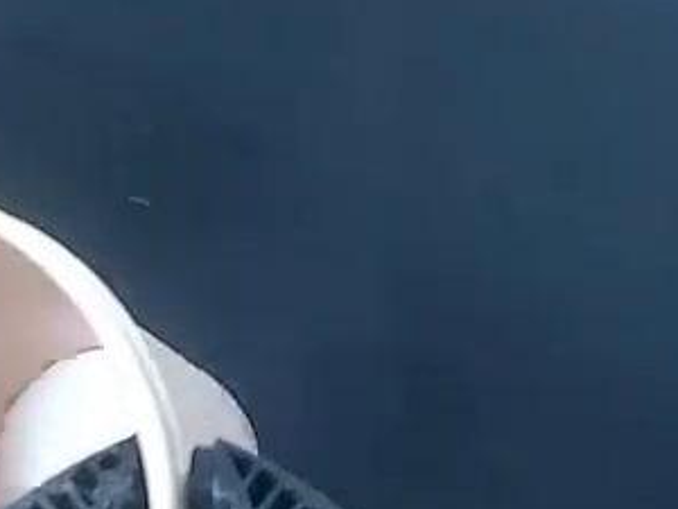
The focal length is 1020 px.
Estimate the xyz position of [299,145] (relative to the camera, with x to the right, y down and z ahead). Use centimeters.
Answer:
(-1.5, -4.2, 39.9)

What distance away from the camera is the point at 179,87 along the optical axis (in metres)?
0.399

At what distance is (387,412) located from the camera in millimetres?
366

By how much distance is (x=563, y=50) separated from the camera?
0.437 metres

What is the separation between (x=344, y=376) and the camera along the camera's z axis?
36.8 cm

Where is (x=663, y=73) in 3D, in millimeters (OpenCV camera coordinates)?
(133, -74, 441)

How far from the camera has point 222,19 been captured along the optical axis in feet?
1.356

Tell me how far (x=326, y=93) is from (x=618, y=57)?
0.408 ft

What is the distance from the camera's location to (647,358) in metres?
0.393

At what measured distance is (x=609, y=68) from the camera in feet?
1.436

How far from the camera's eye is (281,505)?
104mm

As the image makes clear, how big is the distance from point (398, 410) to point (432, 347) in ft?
0.090

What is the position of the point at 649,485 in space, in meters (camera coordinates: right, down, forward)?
(0.110, 0.082, 0.375)

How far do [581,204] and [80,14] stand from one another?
0.211 meters

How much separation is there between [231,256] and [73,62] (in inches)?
3.95

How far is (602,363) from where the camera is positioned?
38.9 centimetres

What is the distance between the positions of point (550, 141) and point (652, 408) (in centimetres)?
11.1

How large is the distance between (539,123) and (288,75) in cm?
10.2
